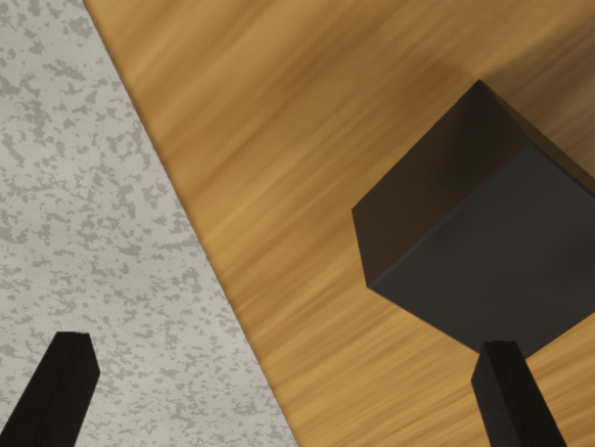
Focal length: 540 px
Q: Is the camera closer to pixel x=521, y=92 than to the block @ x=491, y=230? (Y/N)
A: N
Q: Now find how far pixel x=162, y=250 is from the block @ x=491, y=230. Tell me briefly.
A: I get 0.121 meters.
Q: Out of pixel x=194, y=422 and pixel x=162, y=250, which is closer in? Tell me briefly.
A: Looks like pixel x=162, y=250.
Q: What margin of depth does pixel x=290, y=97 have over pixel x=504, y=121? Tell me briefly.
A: 0.025 meters, approximately.
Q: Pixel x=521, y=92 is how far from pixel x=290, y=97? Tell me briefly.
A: About 0.075 meters apart.
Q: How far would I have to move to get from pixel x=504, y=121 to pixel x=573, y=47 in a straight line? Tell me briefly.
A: 0.043 meters or so.
